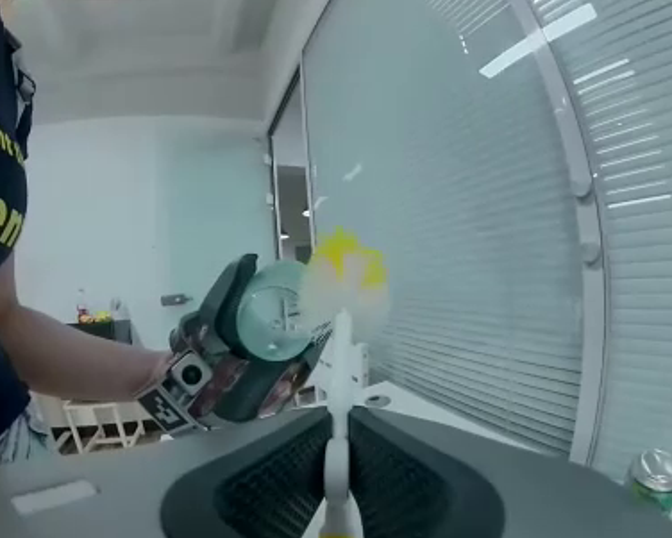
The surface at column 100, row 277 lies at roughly 165.4 cm from the camera.
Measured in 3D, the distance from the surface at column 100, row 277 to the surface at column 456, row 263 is 231.6 cm.
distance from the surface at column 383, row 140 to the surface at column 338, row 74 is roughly 49.4 cm
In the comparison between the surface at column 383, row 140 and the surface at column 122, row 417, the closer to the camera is the surface at column 383, row 140.
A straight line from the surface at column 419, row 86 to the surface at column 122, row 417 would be 273.9 cm long.
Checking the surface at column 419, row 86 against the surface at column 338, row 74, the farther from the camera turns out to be the surface at column 338, row 74.
